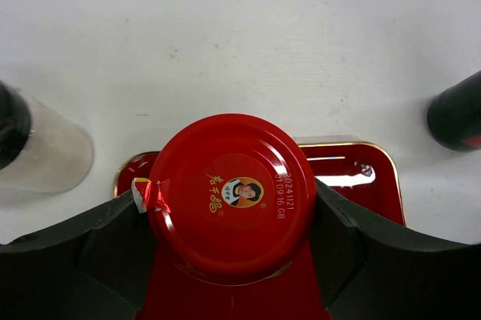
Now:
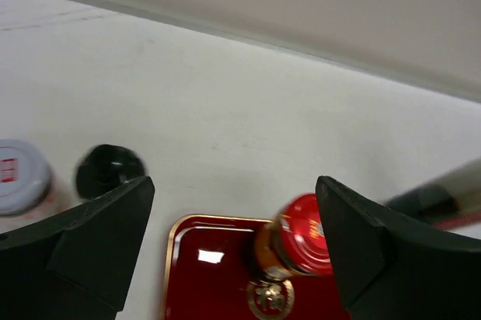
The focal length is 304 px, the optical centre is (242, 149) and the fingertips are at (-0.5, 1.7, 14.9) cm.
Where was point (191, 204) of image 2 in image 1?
[143, 138]
